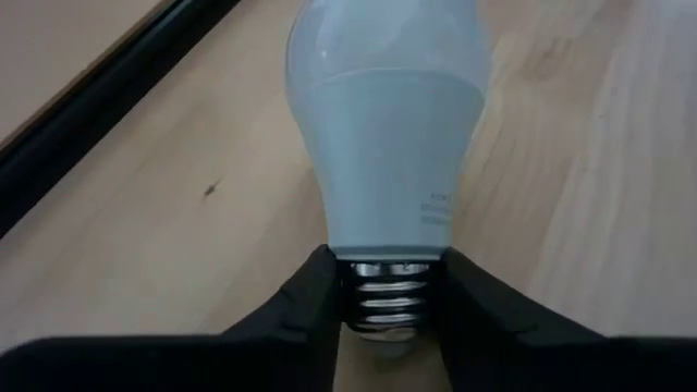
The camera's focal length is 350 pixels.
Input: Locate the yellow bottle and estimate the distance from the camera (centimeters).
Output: There isn't a yellow bottle in this view.
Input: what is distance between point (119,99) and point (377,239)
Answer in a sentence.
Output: The distance is about 18.3 centimeters.
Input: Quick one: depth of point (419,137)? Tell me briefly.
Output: Somewhere near 9.2 centimeters.
